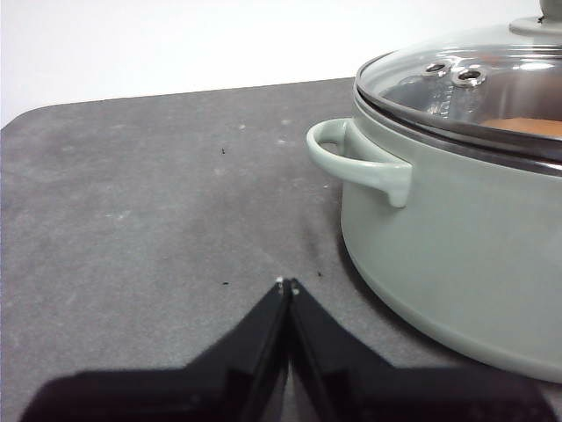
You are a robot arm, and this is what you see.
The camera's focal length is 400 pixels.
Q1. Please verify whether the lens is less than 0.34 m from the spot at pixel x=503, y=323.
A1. Yes.

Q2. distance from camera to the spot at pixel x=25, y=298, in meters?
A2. 0.302

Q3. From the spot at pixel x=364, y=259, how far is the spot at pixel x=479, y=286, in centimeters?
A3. 7.9

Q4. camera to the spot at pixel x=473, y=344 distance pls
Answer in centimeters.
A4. 20.7

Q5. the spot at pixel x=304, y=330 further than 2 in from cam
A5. Yes.

